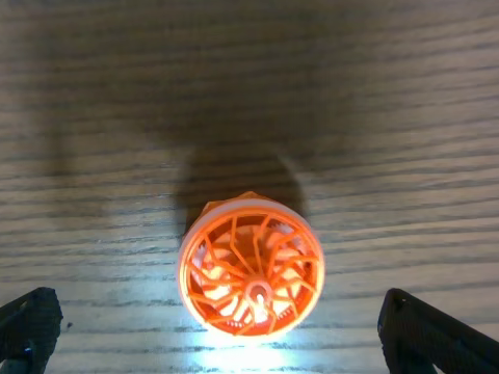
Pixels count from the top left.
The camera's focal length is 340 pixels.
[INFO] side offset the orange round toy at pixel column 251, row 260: right: 14 millimetres
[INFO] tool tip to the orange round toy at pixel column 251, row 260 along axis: 22 millimetres
